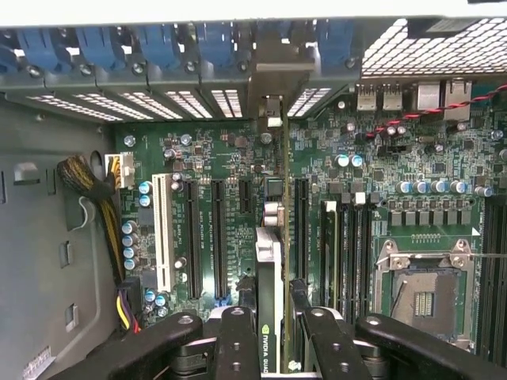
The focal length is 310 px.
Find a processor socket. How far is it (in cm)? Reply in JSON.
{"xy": [423, 297], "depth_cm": 24.1}
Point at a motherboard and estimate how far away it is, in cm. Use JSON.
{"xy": [214, 158], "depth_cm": 23.3}
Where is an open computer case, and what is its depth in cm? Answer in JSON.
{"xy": [47, 261], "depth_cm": 16.5}
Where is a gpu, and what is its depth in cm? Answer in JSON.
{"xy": [268, 316], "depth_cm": 13.5}
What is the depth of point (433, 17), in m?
0.080
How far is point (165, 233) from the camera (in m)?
0.227
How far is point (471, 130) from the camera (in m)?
0.230
